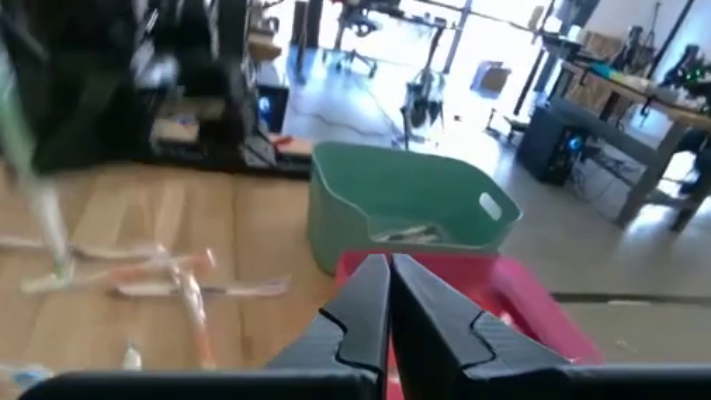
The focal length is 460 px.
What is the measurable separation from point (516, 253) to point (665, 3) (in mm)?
2647

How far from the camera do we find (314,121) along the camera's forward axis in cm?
337.6

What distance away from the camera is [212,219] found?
0.62 m

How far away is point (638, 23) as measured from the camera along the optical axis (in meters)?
3.70

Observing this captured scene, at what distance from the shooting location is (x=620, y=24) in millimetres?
3764

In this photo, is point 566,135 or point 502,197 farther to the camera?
point 566,135

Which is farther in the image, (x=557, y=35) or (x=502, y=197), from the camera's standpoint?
(x=557, y=35)

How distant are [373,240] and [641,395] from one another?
0.49m

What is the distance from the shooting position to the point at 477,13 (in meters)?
4.22

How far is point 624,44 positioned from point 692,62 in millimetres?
517

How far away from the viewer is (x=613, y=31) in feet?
12.46

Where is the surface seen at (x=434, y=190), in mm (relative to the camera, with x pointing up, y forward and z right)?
(16, 727, 125)

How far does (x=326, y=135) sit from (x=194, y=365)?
282.5cm

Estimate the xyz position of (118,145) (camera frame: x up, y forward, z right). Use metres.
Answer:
(0.033, 0.277, -0.144)

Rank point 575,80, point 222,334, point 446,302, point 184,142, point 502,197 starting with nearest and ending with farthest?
point 446,302 < point 222,334 < point 502,197 < point 184,142 < point 575,80

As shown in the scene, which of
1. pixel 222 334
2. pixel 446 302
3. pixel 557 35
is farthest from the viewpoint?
pixel 557 35

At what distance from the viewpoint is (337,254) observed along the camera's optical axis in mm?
554

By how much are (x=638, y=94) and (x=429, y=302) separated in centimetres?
360.9

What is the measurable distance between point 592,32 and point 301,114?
8.524 feet

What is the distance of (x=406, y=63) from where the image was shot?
447.8cm

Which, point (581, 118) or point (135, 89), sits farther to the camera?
point (581, 118)

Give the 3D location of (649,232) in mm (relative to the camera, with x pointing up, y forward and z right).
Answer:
(-228, 3199, 2068)

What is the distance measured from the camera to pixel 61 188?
60.0 centimetres
